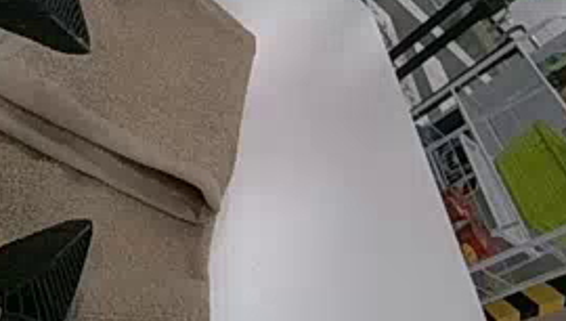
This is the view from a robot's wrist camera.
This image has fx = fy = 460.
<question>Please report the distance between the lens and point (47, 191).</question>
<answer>8.8 in</answer>
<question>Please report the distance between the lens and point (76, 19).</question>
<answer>6.8 in</answer>
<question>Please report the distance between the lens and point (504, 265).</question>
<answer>74.2 in</answer>
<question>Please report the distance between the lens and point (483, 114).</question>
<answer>80.0 in</answer>
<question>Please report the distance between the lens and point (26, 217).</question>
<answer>8.3 in</answer>
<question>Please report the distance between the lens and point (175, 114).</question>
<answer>12.1 in</answer>
